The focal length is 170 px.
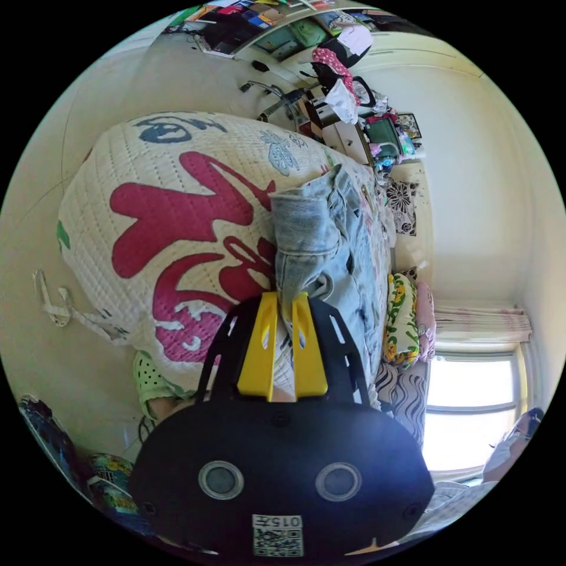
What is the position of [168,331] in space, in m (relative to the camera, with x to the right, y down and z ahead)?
(-0.094, 0.035, 0.112)

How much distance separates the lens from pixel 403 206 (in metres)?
1.434

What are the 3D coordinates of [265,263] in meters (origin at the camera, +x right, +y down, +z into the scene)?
(-0.020, -0.026, 0.171)

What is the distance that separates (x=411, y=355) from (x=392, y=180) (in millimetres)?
1829

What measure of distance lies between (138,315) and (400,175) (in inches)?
95.15

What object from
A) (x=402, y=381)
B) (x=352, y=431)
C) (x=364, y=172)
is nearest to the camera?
(x=352, y=431)

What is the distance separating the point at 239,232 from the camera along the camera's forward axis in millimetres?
143

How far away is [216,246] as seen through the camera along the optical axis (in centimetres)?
12.6

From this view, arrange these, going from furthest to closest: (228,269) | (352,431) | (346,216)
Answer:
(346,216), (228,269), (352,431)

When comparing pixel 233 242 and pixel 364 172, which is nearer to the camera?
pixel 233 242

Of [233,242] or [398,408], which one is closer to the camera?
[233,242]

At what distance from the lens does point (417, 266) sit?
6.350 ft

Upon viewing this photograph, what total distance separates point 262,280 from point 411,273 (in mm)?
2501

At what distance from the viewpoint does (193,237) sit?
0.362ft

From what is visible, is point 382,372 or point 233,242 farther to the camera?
point 382,372

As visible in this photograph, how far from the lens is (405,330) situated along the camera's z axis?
1.298 metres

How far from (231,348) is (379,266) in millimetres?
1137

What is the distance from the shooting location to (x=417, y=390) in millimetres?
1086

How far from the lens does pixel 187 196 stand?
0.102 metres

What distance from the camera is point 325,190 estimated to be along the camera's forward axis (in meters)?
0.303

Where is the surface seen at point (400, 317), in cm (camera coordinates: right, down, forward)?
(114.3, 28.8, 139.2)

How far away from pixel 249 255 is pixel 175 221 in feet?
0.239

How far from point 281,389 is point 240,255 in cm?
19.2
